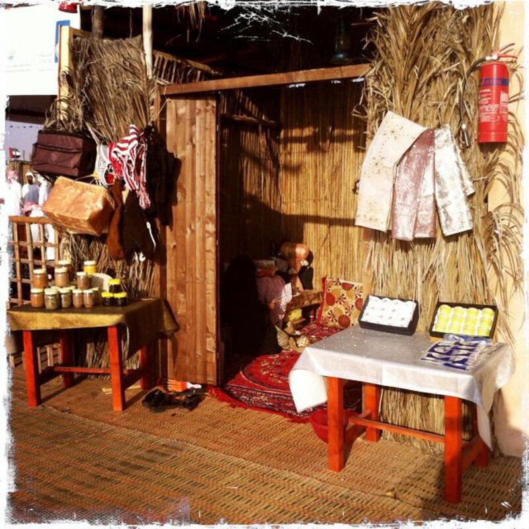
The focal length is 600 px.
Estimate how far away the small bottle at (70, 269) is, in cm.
516.8
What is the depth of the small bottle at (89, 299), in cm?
479.3
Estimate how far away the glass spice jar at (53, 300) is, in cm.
476.6
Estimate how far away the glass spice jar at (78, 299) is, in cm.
480.9
